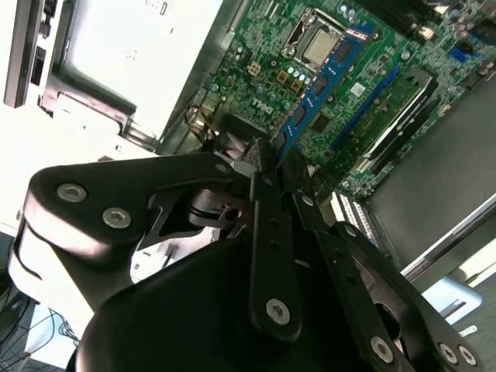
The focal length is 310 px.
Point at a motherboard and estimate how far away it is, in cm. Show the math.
Location: (386, 73)
Edge pixels: (203, 101), (455, 101)
Size in pixels = 455 - 203 = 252 px
Physical size ≈ 27.9 cm
Distance from the camera = focal length * physical size / size in pixels = 310 * 27.9 / 252 = 34.3 cm
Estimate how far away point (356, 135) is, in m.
0.326
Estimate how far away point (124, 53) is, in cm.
19.7
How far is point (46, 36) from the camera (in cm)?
18.5
